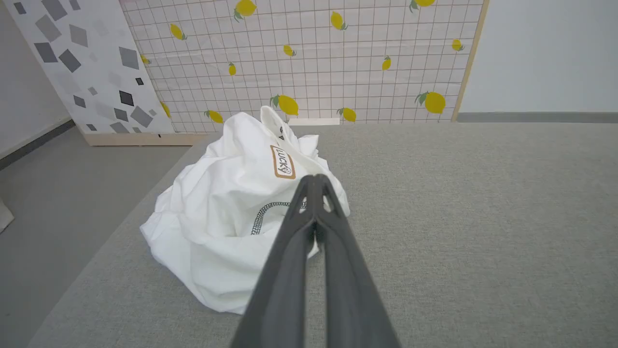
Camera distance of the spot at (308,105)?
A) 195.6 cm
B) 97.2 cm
B)
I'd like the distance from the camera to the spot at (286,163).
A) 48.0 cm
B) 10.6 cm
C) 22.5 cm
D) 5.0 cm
C)
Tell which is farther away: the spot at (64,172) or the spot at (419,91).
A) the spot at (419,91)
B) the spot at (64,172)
B)
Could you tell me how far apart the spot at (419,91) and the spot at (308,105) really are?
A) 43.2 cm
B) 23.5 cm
A)
